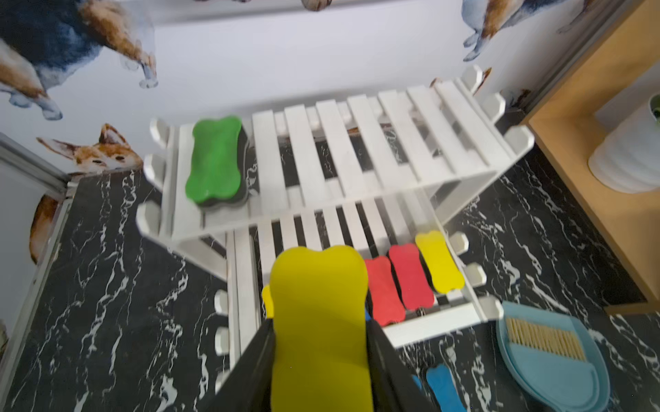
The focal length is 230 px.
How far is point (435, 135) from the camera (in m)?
0.202
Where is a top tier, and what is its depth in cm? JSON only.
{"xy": [450, 139], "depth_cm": 19.8}
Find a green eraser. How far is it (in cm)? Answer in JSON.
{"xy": [216, 186], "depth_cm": 15.4}
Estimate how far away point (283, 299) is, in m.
0.094
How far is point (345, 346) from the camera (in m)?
0.086
